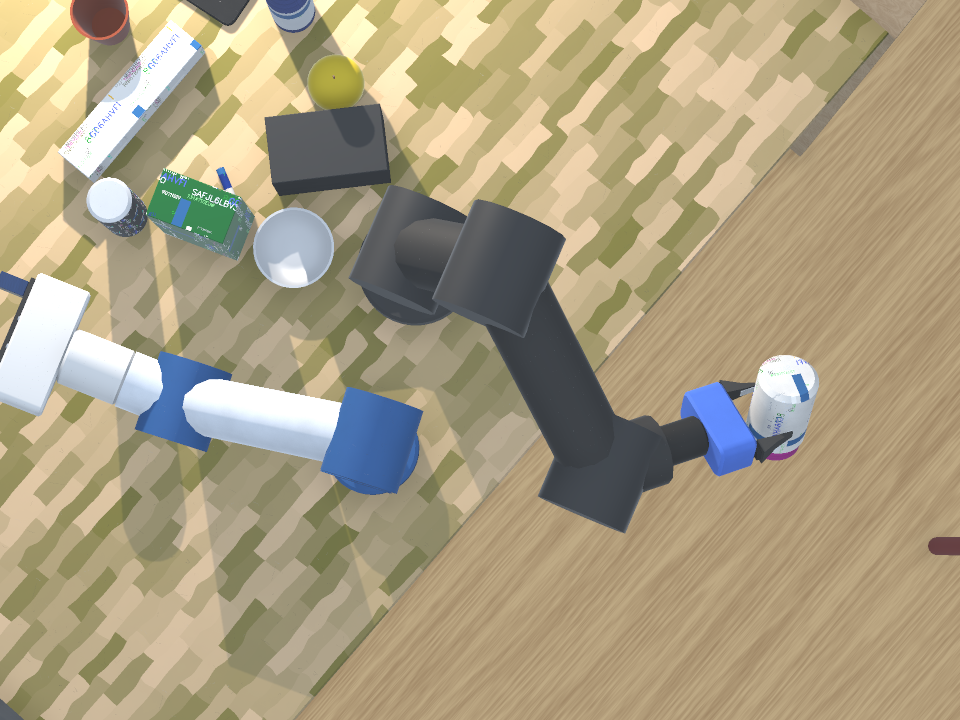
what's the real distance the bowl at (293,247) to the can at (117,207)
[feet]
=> 0.8 feet
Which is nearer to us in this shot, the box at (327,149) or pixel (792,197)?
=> the box at (327,149)
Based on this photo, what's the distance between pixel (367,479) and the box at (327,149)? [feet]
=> 1.6 feet
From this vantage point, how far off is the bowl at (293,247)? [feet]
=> 9.2 feet
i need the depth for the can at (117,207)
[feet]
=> 8.8 feet
